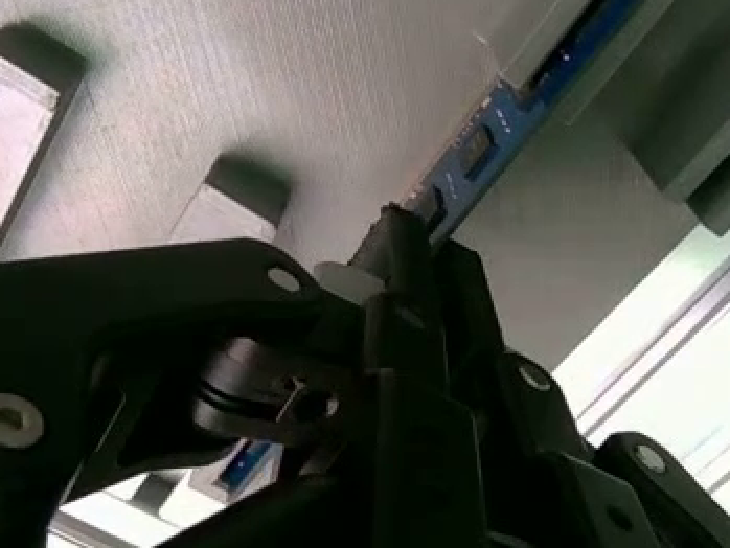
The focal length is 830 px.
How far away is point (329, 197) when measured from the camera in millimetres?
174

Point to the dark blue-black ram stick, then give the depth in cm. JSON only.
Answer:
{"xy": [569, 53], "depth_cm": 13.6}

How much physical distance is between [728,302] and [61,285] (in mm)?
150

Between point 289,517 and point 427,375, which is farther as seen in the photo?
point 427,375

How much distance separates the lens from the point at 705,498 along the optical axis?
0.382ft

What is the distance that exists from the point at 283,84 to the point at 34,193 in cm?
5.9

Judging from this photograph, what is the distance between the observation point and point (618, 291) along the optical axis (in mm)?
183

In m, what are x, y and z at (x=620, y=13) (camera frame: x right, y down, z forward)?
(0.039, -0.040, 0.130)

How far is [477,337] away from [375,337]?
2.4 centimetres

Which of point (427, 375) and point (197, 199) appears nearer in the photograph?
point (427, 375)

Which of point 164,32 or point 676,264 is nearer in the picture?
point 164,32

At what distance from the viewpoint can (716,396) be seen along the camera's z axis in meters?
0.200

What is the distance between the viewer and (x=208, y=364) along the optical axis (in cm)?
10.8

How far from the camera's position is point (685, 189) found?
0.478 ft

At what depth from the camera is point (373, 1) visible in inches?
6.10

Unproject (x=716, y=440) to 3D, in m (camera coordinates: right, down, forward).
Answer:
(0.088, 0.042, 0.206)

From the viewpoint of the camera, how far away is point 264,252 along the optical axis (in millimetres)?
121
